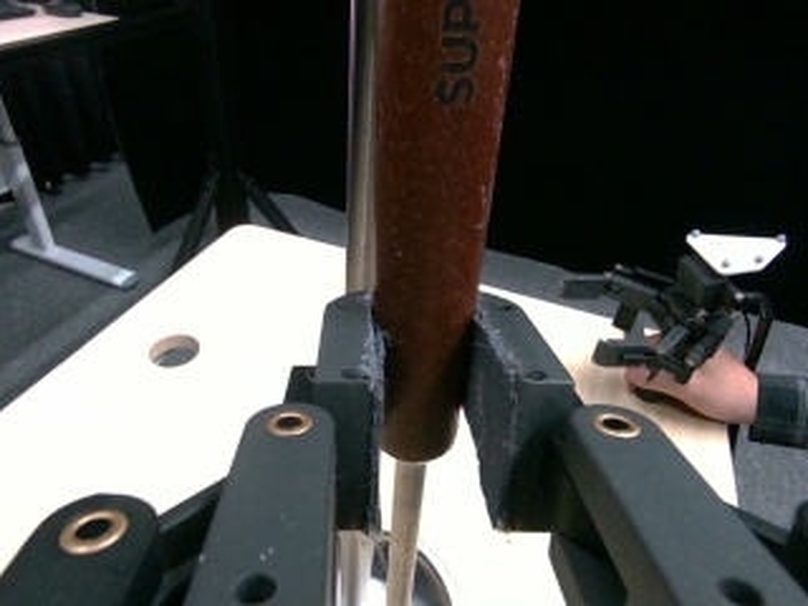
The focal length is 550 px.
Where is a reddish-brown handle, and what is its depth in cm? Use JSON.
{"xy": [448, 39], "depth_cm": 7.1}
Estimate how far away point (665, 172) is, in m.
1.373
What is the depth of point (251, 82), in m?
1.798
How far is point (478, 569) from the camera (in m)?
0.387
